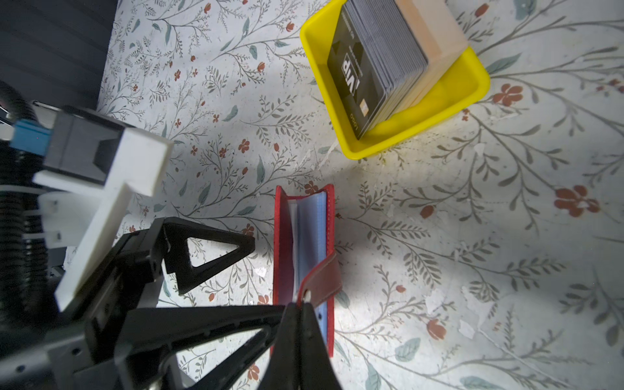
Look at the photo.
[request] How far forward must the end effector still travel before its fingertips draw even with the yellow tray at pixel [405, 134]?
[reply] about 8.5cm
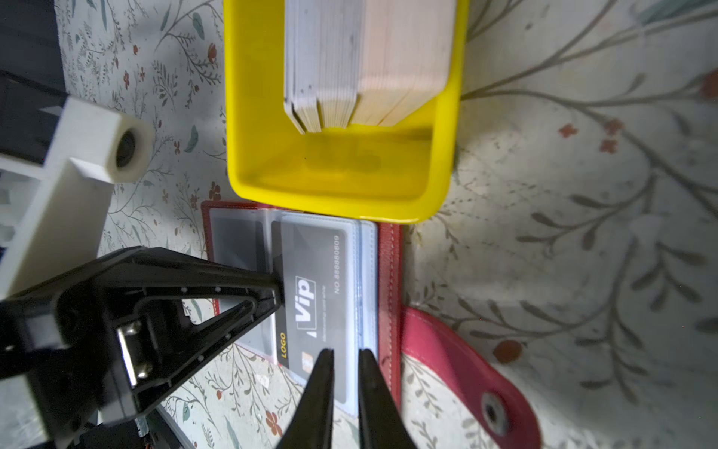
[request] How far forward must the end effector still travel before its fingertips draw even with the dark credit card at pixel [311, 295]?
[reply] about 4.3cm
